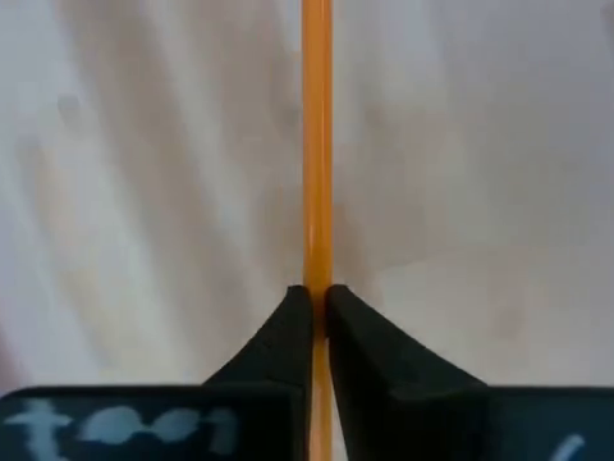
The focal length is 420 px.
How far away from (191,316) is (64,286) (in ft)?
0.20

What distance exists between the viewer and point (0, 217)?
176mm

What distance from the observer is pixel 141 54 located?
15.0cm

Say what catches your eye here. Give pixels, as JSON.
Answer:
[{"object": "orange pencil", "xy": [316, 155]}]

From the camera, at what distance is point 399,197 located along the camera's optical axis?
0.14 metres

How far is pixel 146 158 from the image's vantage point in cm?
15.6

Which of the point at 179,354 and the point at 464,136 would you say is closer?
the point at 464,136

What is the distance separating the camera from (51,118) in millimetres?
163

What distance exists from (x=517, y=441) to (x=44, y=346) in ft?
0.67

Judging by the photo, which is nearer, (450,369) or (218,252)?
(450,369)

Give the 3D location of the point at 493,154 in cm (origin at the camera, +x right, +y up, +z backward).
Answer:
(5.7, 2.3, -13.0)

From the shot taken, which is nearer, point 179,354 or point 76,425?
point 76,425

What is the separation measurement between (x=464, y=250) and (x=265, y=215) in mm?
68

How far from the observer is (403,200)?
5.44 inches

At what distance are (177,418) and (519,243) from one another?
4.95 inches

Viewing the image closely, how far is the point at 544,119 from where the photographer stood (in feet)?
0.41

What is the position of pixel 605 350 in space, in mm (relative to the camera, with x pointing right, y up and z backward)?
(93, -37, -132)

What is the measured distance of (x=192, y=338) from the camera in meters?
0.16
